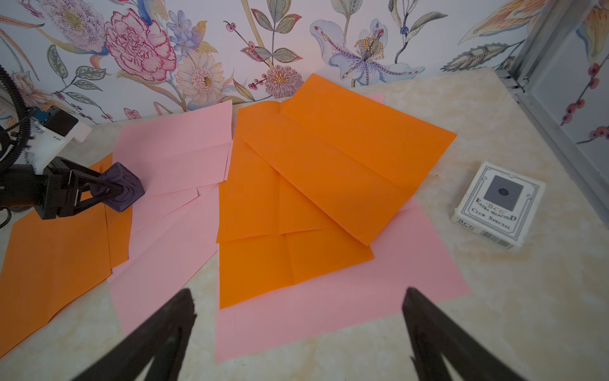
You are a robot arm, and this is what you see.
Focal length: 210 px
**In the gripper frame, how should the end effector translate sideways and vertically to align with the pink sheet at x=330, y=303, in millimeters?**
right 37, down 146

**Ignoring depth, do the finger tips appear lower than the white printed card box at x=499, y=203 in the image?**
yes

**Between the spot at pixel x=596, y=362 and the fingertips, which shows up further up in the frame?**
the fingertips

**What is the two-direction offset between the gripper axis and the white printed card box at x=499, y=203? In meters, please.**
right 0.243, down 0.049

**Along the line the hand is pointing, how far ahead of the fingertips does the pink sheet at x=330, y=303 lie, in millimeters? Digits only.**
106

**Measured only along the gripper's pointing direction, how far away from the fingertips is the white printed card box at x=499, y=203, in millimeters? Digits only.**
159

